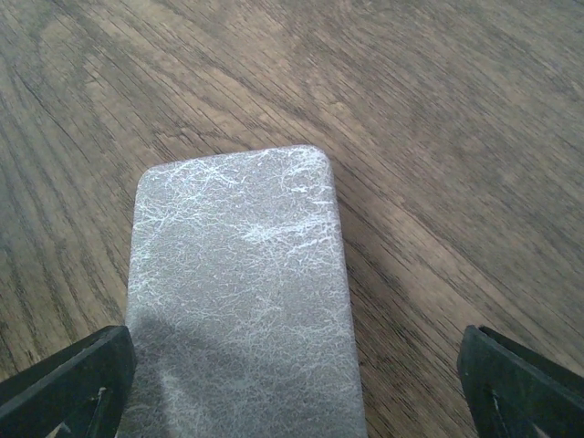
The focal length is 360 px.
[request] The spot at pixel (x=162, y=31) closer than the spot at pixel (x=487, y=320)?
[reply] No
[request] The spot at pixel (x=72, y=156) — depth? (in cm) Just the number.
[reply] 17
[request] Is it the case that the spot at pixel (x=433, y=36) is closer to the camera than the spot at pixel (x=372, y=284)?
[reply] No
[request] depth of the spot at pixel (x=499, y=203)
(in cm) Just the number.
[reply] 14
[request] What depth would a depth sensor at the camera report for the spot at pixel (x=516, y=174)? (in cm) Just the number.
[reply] 14
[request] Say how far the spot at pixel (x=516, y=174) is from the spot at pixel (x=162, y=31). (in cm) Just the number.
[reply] 19
